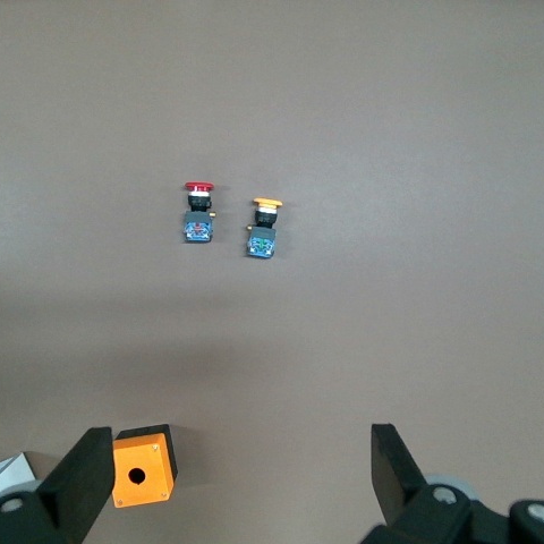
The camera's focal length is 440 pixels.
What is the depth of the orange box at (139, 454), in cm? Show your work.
True size ≈ 9.8 cm
Endpoints: (135, 428), (148, 502)
Size in the image = √((148 - 135)² + (502 - 428)²) = 75 px
Depth = focal length × true size / size in the image = 440 × 9.8 / 75 = 57.5 cm
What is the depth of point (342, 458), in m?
0.63
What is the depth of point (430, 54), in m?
0.59
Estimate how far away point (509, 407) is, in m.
0.63
